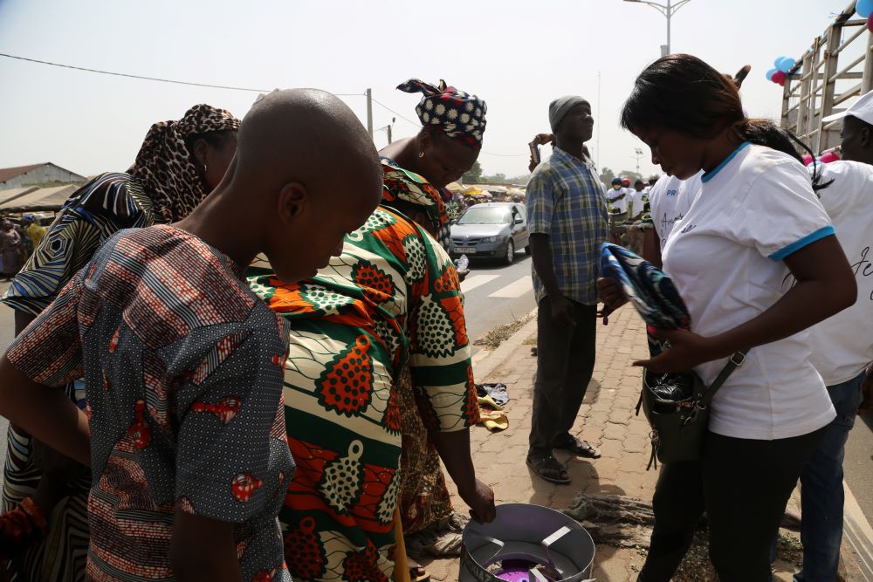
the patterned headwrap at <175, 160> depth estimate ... 6 ft.
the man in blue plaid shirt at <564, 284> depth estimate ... 9 ft.
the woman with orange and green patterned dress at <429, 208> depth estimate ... 6 ft.
